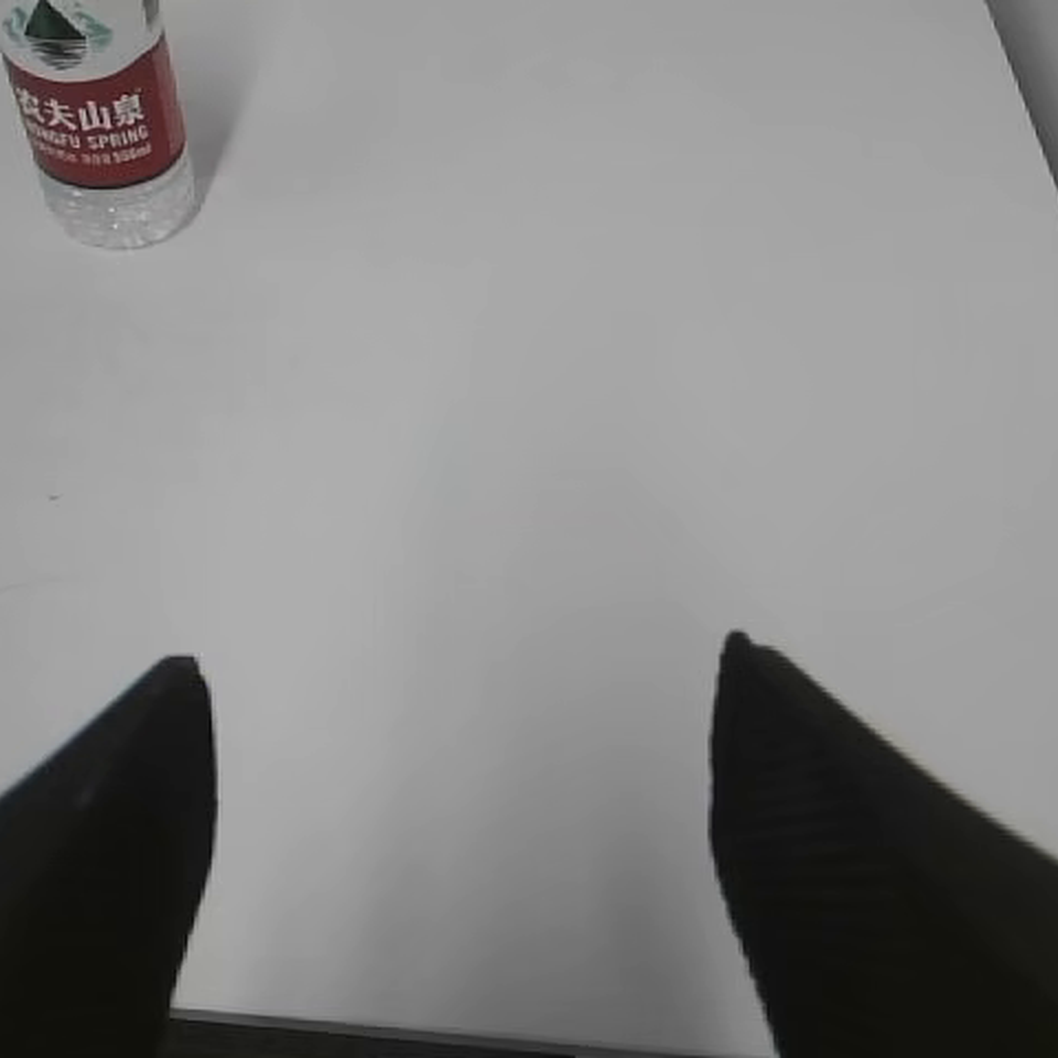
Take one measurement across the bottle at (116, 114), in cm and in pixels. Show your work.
Physical size ~ 6.2 cm
Opposite edges: (24, 134), (177, 101)
Size in pixels = sqrt((177 - 24)**2 + (134 - 101)**2) = 157 px
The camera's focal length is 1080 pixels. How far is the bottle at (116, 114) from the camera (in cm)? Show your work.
Depth = focal length * physical size / size in pixels = 1080 * 6.2 / 157 = 42.6 cm
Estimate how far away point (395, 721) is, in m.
0.36
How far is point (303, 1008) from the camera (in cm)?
30.5
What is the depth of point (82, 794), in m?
0.09
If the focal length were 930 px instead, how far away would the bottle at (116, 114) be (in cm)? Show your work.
Depth = focal length * physical size / size in pixels = 930 * 6.2 / 157 = 36.7 cm
